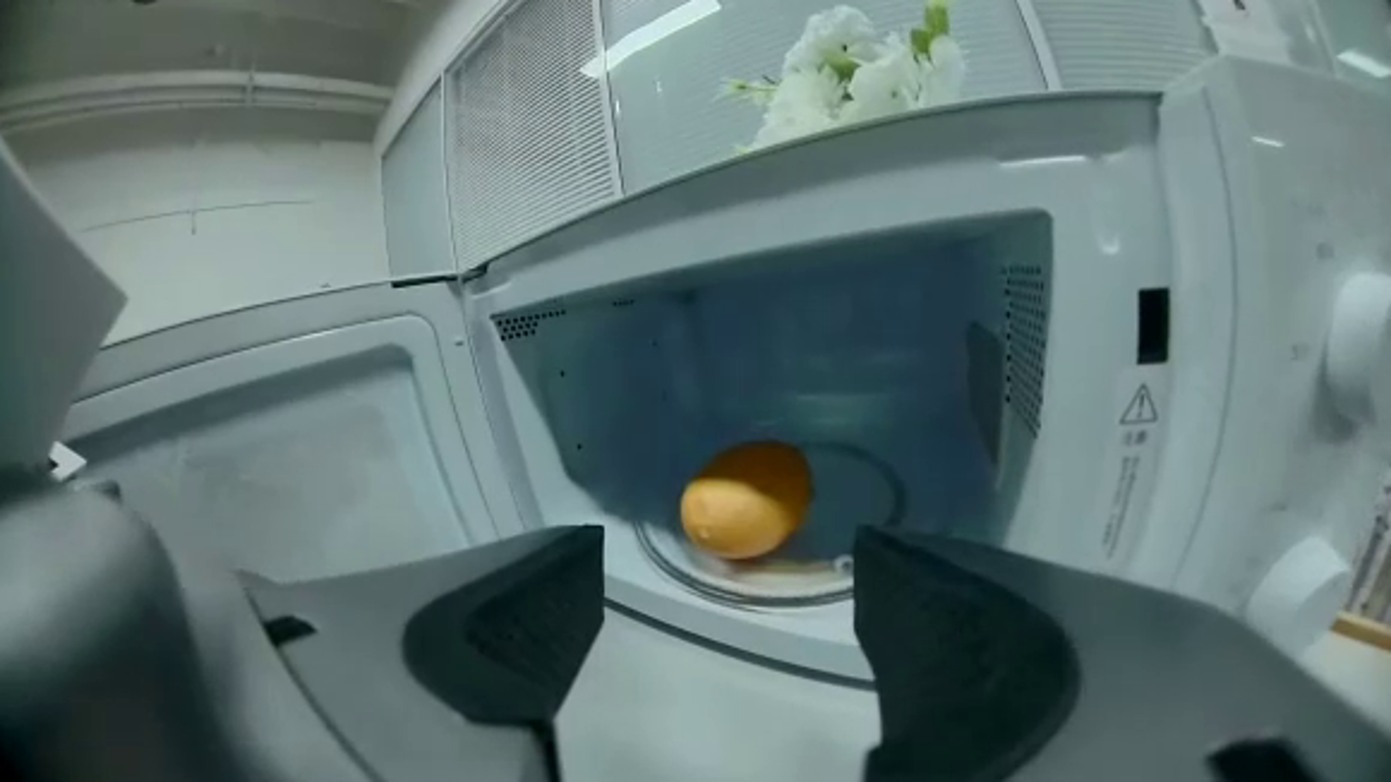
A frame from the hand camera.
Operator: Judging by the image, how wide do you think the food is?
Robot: 7.9 cm
